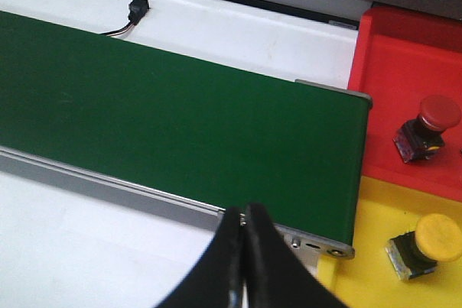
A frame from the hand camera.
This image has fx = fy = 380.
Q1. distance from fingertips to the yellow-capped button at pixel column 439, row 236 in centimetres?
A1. 24.1

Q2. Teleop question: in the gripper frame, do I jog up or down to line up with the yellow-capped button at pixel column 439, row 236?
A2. down

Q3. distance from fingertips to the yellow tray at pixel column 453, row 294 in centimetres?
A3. 31.9

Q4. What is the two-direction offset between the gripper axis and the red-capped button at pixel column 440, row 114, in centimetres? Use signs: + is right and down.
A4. (18.2, 3.8)

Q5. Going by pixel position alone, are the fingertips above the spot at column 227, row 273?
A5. yes

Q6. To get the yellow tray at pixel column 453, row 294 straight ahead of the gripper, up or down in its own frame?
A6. down

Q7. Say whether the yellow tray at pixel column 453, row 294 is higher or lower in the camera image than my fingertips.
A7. lower

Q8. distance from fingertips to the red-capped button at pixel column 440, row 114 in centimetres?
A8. 30.6

